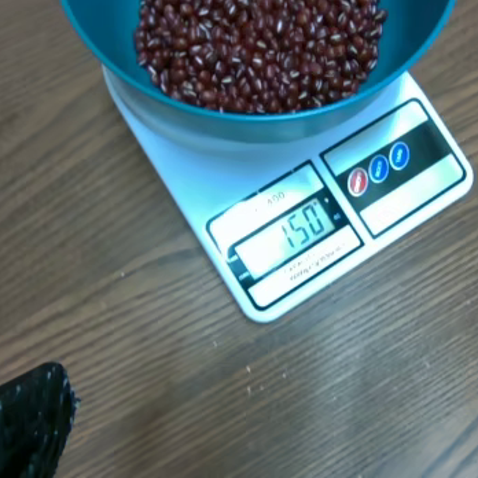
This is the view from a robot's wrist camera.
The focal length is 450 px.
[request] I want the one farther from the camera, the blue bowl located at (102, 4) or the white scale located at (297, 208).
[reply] the white scale
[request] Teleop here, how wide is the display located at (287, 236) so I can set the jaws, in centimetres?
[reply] 2.1 centimetres
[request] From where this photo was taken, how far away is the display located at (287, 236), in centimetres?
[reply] 24.0 centimetres
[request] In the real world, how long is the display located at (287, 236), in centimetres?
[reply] 5.2 centimetres
